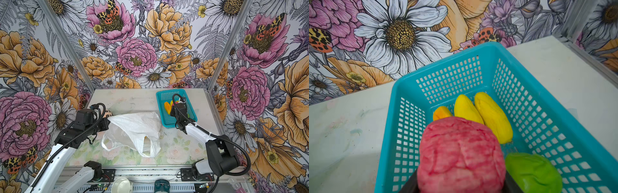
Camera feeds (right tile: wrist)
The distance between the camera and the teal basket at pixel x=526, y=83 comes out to 18 cm.
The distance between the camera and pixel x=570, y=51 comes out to 32 cm.
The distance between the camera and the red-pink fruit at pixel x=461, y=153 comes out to 6 cm.
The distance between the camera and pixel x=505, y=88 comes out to 24 cm.
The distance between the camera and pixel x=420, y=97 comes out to 29 cm.
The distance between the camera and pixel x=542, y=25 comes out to 37 cm.
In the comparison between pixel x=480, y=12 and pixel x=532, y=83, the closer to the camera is pixel x=532, y=83.
